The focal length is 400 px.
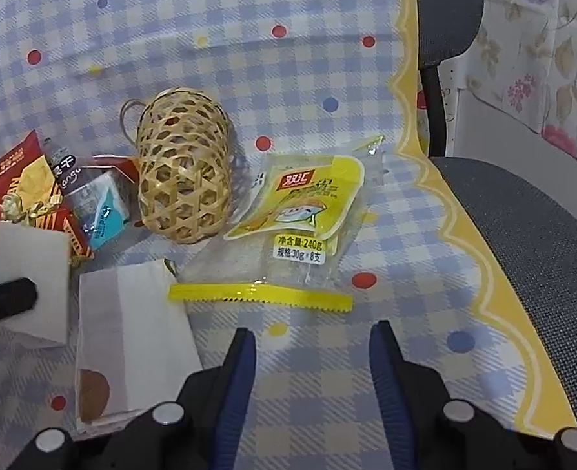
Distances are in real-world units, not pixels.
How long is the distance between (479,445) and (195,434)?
0.055 m

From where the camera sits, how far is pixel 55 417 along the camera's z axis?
0.169 m

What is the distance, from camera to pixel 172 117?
0.300 meters

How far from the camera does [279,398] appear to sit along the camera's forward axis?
0.179m

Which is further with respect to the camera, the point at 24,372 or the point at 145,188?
the point at 145,188

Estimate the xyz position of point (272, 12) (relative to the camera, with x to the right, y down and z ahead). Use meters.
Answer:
(-0.017, -0.201, 0.321)

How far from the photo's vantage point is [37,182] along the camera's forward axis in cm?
27.2

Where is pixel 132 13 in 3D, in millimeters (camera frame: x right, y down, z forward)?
(-148, -207, 312)

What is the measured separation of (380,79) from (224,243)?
218 mm

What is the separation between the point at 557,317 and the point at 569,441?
158 millimetres

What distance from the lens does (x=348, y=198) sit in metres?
0.273

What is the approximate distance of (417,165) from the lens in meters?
0.348

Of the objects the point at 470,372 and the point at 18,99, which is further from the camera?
the point at 18,99

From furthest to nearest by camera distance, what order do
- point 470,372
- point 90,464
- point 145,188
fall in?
point 145,188, point 470,372, point 90,464

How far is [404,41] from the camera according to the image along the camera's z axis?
1.088 feet

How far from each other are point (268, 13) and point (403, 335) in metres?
0.293

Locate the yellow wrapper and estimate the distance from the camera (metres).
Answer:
(304, 200), 0.264 metres

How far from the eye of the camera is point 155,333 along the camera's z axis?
0.680 ft
